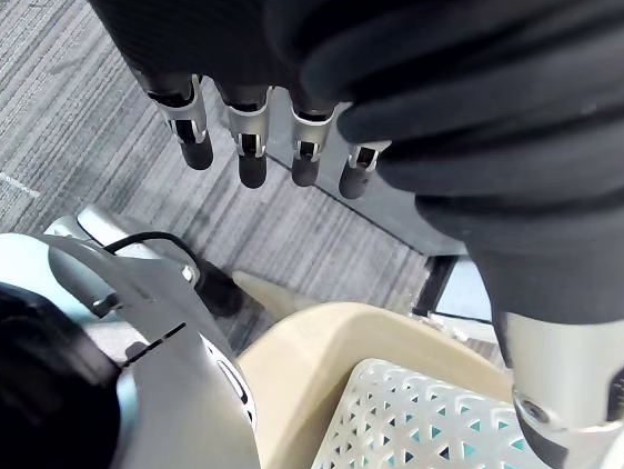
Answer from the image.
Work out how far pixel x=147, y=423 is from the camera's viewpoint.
about 0.111 m
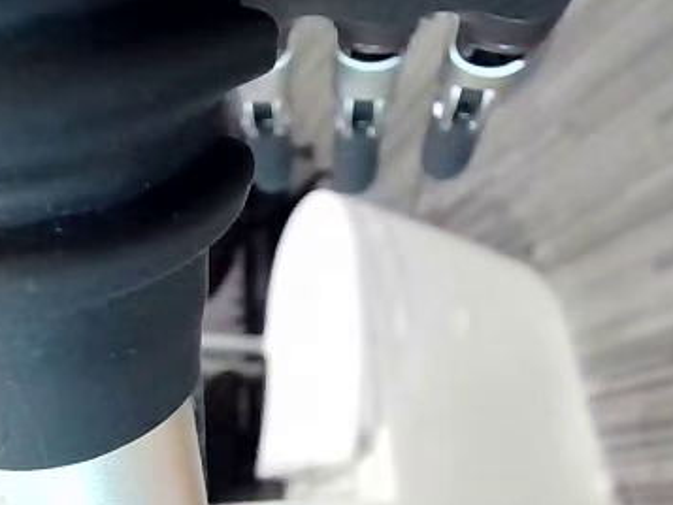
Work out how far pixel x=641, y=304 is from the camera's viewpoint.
about 0.842 m
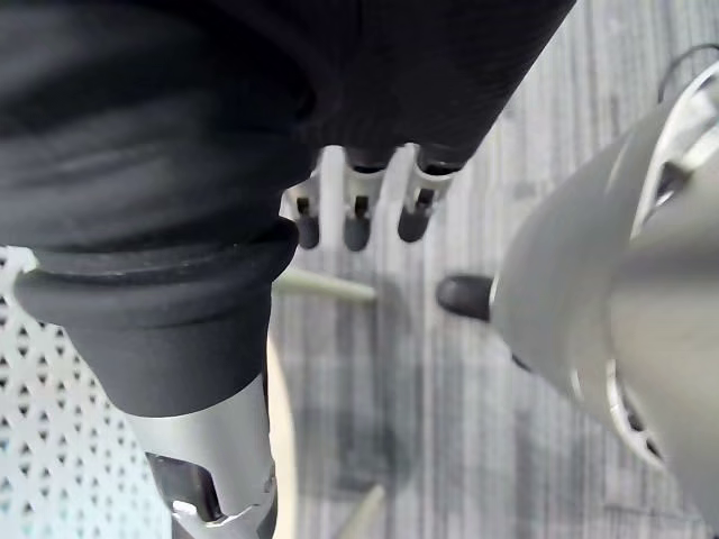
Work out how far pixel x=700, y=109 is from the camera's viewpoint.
about 0.112 m
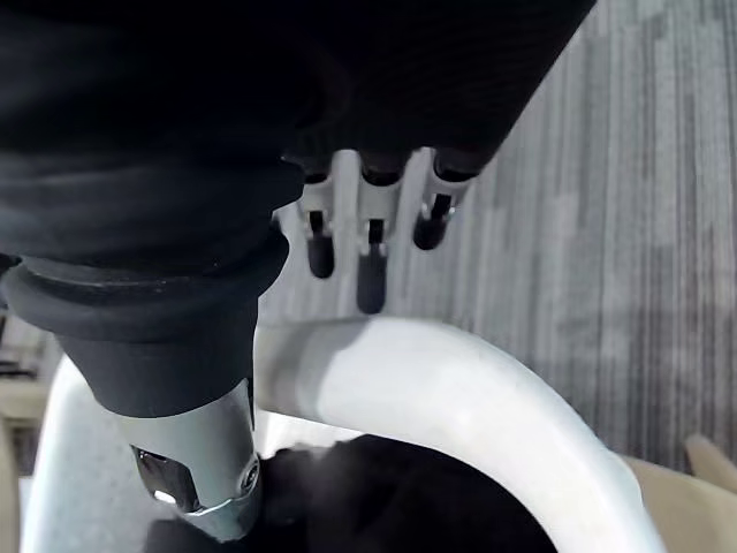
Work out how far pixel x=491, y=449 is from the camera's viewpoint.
about 0.102 m
